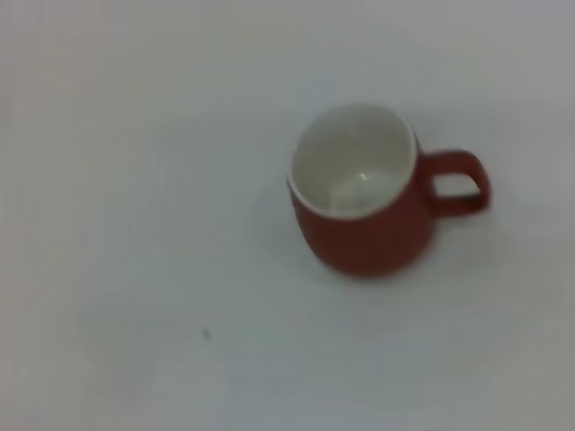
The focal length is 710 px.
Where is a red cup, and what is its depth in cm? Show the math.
Position in the image: (389, 220)
Opposite edges: (328, 112), (425, 246)
Size in the image = √((425 − 328)² + (246 − 112)²) = 165 px
Actual size ≈ 9.9 cm
Distance from the camera = focal length × actual size / size in the image = 710 × 9.9 / 165 = 42.6 cm
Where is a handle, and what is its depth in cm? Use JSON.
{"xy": [450, 161], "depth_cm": 41.4}
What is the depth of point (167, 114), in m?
0.540
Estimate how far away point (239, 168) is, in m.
0.503
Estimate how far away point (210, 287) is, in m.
0.474
